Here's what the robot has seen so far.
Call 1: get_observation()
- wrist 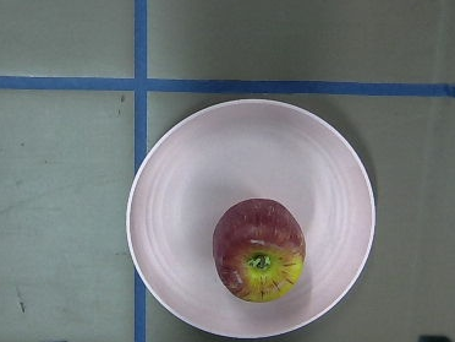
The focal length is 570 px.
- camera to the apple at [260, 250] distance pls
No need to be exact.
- In camera coordinates, the apple at [260, 250] has a depth of 42 cm.
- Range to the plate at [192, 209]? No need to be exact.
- Looking through the camera, the plate at [192, 209] is about 48 cm away.
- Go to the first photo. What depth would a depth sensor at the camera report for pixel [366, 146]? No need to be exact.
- The distance between the camera and pixel [366, 146] comes out to 48 cm.
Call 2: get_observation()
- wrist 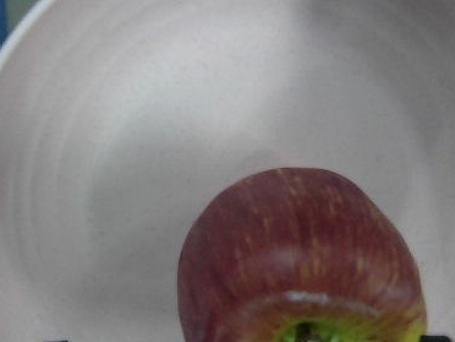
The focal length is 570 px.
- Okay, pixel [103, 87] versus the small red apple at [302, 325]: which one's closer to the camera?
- When pixel [103, 87] and the small red apple at [302, 325] are compared by distance to the camera, the closer is the small red apple at [302, 325].
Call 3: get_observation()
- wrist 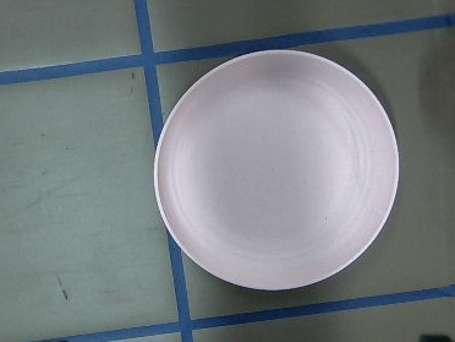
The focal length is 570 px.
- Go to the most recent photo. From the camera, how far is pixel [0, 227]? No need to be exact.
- The z-distance from the camera to pixel [0, 227] is 48 cm.
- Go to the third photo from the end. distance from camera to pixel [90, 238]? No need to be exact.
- In camera coordinates, pixel [90, 238] has a depth of 48 cm.
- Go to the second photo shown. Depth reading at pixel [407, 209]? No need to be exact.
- The distance between the camera and pixel [407, 209] comes out to 21 cm.
